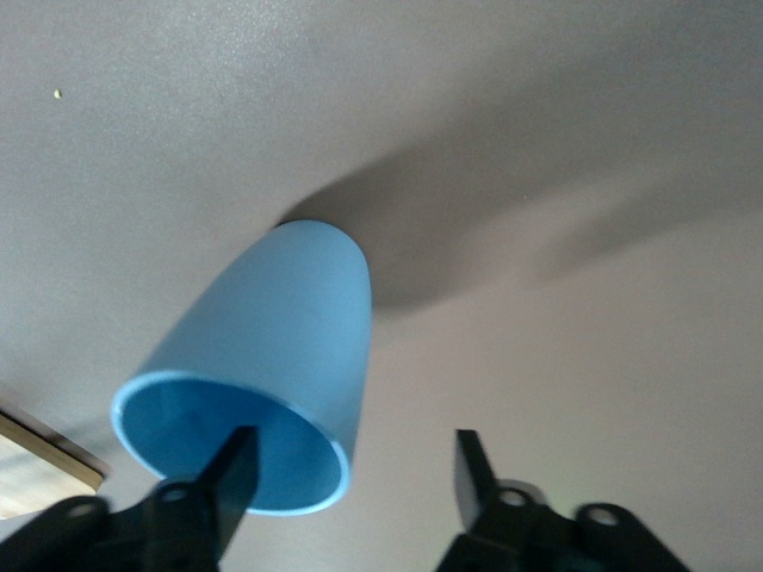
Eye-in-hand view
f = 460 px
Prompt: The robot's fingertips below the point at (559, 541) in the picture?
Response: no

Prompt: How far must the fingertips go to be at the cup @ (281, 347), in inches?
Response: 2.3 in

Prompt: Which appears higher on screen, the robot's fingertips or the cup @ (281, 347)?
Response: the cup @ (281, 347)

